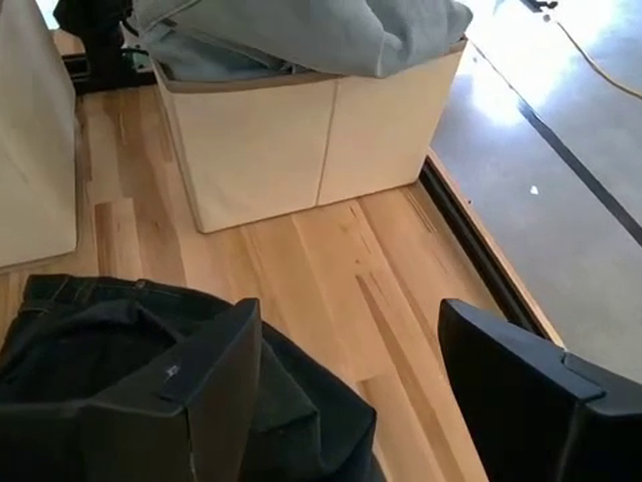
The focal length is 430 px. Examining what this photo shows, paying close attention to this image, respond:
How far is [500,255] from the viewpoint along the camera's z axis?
1.652ft

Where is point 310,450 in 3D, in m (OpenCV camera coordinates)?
(-0.008, 0.161, 0.331)

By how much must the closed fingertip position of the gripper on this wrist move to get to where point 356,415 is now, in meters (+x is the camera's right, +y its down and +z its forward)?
(0.020, 0.129, 0.256)

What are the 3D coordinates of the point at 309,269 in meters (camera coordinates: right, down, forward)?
(-0.013, 0.032, 0.491)

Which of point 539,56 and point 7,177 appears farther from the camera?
point 539,56

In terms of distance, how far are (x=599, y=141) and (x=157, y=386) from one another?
2493mm

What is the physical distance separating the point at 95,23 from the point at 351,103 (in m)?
0.394

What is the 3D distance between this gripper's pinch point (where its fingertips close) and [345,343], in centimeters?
34.4

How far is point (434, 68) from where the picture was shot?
413 mm

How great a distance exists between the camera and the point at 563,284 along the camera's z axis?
157.5cm

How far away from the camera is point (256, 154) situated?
426mm

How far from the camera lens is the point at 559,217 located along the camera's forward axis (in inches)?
69.61

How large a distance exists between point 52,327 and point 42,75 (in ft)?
0.991

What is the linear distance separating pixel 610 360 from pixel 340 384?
1.419 metres

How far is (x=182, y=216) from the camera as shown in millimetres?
520

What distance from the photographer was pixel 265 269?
0.486 metres

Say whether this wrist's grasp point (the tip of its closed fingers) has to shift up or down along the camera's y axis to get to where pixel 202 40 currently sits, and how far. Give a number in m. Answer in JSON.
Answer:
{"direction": "up", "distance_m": 0.178}

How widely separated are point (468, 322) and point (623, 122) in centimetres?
265.3

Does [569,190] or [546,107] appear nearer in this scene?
[569,190]

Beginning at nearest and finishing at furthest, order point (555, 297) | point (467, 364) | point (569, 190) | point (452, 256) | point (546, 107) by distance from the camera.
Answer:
point (467, 364) → point (452, 256) → point (555, 297) → point (569, 190) → point (546, 107)

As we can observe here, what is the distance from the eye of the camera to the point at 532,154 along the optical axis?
1.983m

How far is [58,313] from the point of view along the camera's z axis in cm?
39.7

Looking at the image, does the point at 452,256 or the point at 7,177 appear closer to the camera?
the point at 7,177

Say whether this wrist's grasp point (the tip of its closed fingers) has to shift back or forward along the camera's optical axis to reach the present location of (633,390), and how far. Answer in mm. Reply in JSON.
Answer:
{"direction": "back", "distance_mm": 47}

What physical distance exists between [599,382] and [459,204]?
501 millimetres

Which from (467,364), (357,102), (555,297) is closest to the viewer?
(467,364)

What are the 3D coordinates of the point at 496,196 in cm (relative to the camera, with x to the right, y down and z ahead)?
(73.3, -18.7, 180.4)
